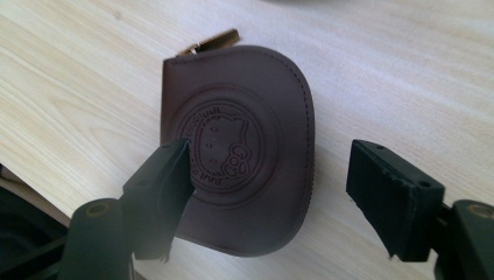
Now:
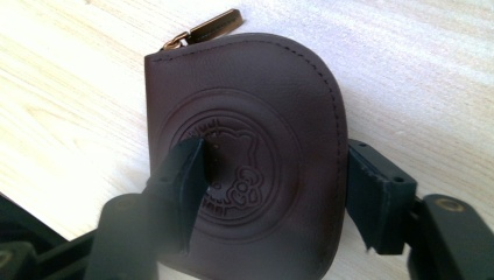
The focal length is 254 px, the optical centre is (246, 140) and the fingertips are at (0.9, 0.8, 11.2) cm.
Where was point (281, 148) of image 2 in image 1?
[265, 130]
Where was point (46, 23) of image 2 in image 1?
[81, 33]
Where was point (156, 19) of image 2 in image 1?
[172, 34]
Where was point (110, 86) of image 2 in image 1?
[128, 84]
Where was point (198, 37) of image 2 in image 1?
[205, 48]
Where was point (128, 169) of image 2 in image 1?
[135, 154]
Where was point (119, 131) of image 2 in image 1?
[131, 121]
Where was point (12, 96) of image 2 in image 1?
[41, 89]
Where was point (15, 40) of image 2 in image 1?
[52, 44]
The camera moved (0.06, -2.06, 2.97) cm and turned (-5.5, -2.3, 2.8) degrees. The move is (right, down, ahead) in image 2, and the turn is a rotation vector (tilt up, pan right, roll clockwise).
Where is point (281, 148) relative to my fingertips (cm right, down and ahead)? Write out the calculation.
Match in image 1: (265, 130)
Lens distortion: small
With the camera's turn undone = (265, 130) rotated by (5.5, 2.3, -2.8) degrees = (274, 104)
Parallax in y = 104 − 148 = -44 px
Pixels from centre = 104 − 140 = -36 px
Depth = (focal length × move down − pixels from centre × move ahead) ÷ parallax = (254 × (-2.06) − (-36) × 2.97) ÷ (-44) = (-523.24 − (-106.92)) ÷ (-44) = -416.32 ÷ (-44) = 9.5 cm
Right of the camera = (x − centre x) × depth ÷ focal length = (281 − 246) × 9.5 ÷ 254 = 1.3 cm
Down from the camera = (y − centre y) × depth ÷ focal length = (148 − 140) × 9.5 ÷ 254 = 0.3 cm
Offset = (right, down, depth) − fingertips = (1.3, 0.3, 9.5) − (0.9, 0.8, 11.2) = (0.4, -0.5, -1.7) cm
Between the fingers? maybe
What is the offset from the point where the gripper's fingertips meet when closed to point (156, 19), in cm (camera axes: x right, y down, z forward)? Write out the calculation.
Match in image 1: (172, 34)
Lens distortion: small
With the camera's turn undone = (172, 34) rotated by (5.5, 2.3, -2.8) degrees = (174, 9)
Parallax in x = 174 − 156 = 18 px
Pixels from centre = 174 − 246 = -72 px
Depth = (focal length × move right − pixels from centre × move ahead) ÷ parallax = (254 × 0.06 − (-72) × 2.97) ÷ 18 = (15.24 − (-213.84)) ÷ 18 = 229.08 ÷ 18 = 12.7 cm
Right of the camera = (x − centre x) × depth ÷ focal length = (156 − 246) × 12.7 ÷ 254 = -4.5 cm
Down from the camera = (y − centre y) × depth ÷ focal length = (19 − 140) × 12.7 ÷ 254 = -6.0 cm
Offset = (right, down, depth) − fingertips = (-4.5, -6.0, 12.7) − (0.9, 0.8, 11.2) = (-5.4, -6.8, 1.5) cm
Between the fingers? no
